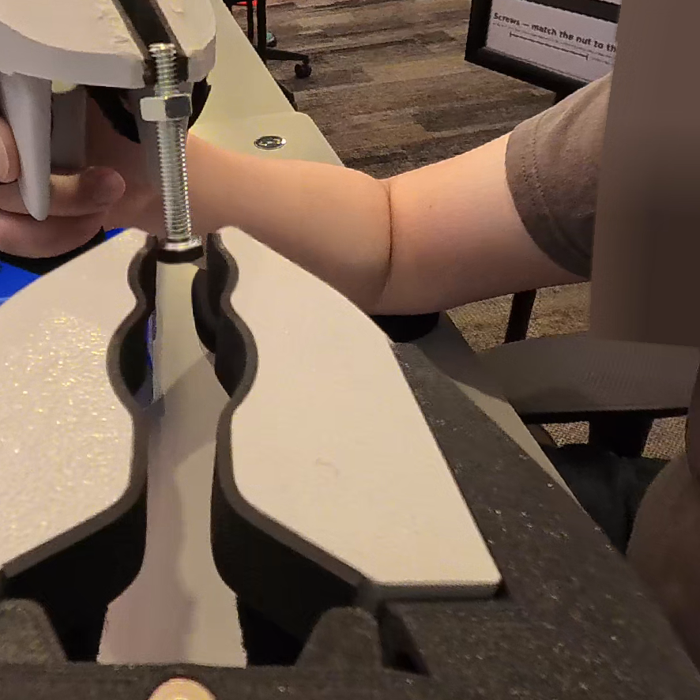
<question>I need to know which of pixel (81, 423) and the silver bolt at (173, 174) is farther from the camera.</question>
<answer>The silver bolt at (173, 174)</answer>
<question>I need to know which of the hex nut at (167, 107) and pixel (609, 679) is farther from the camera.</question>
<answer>The hex nut at (167, 107)</answer>
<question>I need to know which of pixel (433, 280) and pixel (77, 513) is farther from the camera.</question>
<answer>Pixel (433, 280)</answer>
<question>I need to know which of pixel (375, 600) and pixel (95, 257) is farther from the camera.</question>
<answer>Pixel (95, 257)</answer>
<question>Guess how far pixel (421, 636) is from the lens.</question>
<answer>Approximately 6.6 cm</answer>
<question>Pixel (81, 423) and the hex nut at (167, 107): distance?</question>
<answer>Approximately 6.7 cm</answer>
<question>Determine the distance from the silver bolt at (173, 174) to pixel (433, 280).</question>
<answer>Approximately 31.5 cm</answer>
